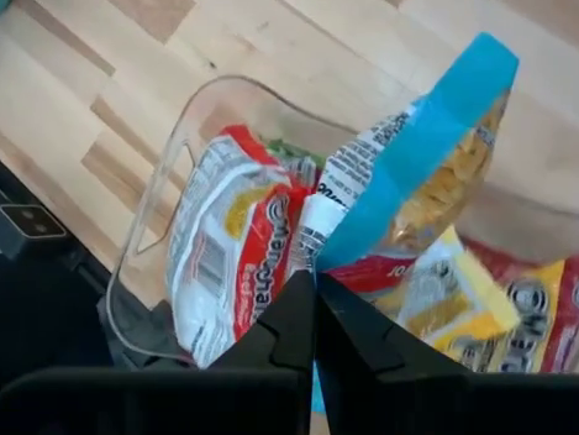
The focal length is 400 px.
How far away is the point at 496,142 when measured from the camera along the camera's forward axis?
296 millimetres

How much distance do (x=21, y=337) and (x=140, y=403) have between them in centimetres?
76.2

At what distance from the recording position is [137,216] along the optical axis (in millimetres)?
349

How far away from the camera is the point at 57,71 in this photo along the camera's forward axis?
374mm

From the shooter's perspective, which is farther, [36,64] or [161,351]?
[36,64]

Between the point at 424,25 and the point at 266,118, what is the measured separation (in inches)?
5.50

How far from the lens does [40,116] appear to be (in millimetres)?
375

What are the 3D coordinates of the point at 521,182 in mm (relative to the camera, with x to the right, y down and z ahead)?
(166, -25, 291)

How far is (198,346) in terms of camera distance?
226mm

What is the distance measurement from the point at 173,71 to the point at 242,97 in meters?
0.070

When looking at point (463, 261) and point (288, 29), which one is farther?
point (288, 29)

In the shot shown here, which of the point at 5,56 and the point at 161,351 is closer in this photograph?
the point at 161,351

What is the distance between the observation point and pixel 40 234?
1.072ft

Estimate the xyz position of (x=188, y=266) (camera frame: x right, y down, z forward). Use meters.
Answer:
(-0.057, 0.028, 0.225)

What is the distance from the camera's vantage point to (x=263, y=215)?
193mm

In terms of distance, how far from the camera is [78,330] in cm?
64.0

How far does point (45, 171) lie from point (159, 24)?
174mm

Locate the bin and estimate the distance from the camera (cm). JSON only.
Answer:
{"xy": [147, 225], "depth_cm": 34.8}

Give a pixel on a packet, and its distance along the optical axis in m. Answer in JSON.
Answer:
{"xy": [406, 150], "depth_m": 0.104}
